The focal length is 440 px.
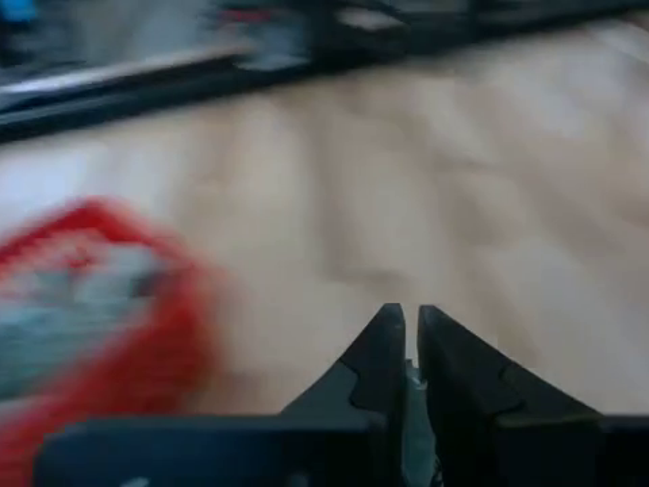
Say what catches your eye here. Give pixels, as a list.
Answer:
- Stevia sachet (415, 432)

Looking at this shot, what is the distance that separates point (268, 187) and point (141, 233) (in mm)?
124

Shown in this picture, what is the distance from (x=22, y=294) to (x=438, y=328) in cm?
17.7

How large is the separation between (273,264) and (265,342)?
2.15 inches

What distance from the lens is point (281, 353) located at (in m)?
0.212

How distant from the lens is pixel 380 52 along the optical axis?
0.436 m

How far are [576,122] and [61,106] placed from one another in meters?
0.471

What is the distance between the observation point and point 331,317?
0.222 metres

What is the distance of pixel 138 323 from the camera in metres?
0.170

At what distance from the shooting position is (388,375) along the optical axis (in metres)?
0.068

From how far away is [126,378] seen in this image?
178 mm

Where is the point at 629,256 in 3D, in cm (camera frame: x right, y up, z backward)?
(15.7, -0.7, -20.8)

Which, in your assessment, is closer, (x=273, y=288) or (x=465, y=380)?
(x=465, y=380)

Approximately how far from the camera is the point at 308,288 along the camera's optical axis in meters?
0.239

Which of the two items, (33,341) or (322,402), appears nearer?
(322,402)

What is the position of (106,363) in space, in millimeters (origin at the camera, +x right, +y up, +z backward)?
(-78, -43, -165)

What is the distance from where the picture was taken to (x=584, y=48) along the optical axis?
0.389 metres
